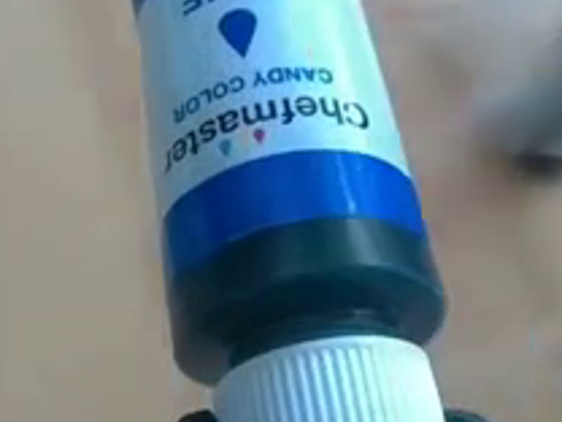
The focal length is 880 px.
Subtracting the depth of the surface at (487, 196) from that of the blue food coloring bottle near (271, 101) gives -0.188 m.
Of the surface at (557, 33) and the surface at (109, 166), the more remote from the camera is the surface at (557, 33).
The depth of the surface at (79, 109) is 0.288 m.
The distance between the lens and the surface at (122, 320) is 0.266 m.
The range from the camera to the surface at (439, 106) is 0.309 m.
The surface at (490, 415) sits 0.273 m from the camera.
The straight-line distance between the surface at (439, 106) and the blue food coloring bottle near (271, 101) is 0.206 m.
